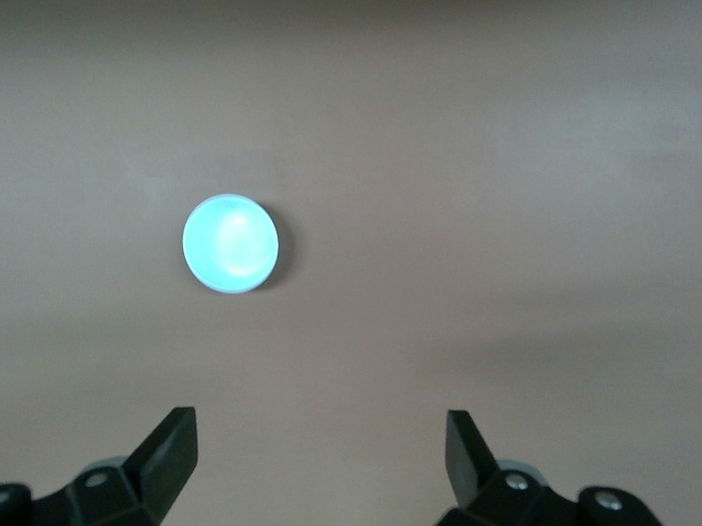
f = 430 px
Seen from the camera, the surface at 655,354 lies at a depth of 57.1 cm.
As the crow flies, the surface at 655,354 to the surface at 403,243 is 37.6 cm.
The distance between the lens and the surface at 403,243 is 56.3 cm.
